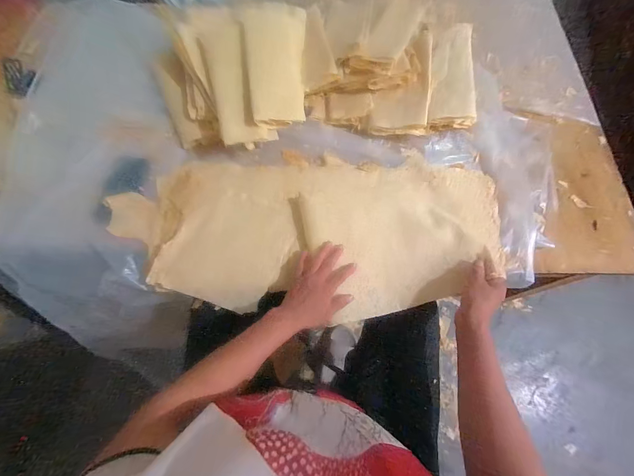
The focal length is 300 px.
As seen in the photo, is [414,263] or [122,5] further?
[122,5]

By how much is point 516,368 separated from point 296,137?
1.02 metres

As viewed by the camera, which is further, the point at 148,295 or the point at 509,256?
the point at 148,295

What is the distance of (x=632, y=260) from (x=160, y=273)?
95.6cm

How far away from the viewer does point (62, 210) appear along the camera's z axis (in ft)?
2.12

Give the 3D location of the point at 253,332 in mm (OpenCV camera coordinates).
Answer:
(-101, 151, 483)

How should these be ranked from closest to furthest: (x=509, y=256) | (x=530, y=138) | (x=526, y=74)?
(x=509, y=256) → (x=530, y=138) → (x=526, y=74)

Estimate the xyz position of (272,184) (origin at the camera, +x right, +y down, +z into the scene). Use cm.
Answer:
(-10.1, -12.1, 68.4)

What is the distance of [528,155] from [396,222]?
353 mm

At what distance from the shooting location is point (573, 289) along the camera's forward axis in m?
1.02

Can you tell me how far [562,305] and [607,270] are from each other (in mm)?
511

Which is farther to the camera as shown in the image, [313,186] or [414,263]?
[313,186]

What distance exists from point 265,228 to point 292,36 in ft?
1.49

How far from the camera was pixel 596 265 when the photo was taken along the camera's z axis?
2.037ft

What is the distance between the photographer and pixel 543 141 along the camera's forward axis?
69.2cm

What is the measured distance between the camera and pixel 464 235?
612mm

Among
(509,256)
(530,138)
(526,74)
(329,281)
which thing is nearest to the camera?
(329,281)

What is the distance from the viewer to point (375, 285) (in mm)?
580

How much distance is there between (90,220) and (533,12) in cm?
127.7

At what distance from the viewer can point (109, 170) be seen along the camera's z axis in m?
0.67

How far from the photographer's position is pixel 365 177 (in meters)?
0.67

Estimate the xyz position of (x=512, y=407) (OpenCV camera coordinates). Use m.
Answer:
(0.257, 0.222, 0.399)

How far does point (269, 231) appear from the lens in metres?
0.65
